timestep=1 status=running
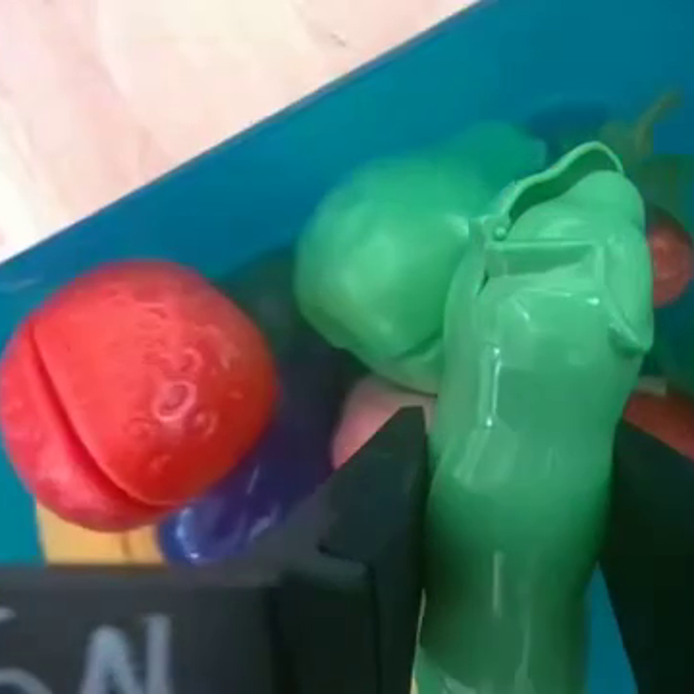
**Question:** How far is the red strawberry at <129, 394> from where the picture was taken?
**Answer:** about 90 mm

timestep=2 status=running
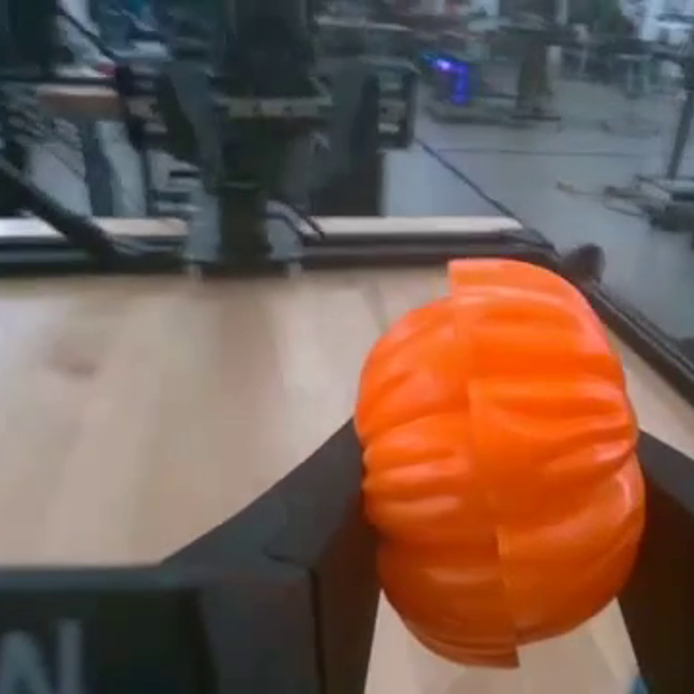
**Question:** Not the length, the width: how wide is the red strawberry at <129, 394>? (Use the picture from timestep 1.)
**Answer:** about 42 mm

